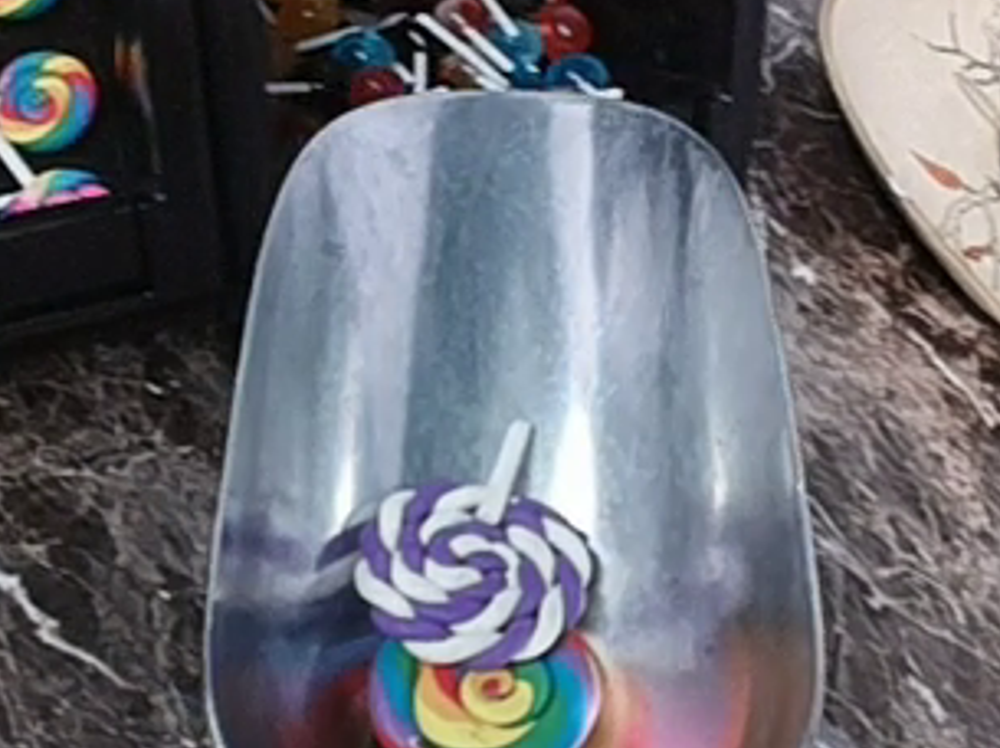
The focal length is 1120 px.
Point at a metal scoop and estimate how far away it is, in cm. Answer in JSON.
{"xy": [486, 260], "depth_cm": 12.7}
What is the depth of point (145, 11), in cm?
17.2
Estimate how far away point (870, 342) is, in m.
0.339
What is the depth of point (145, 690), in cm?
22.3
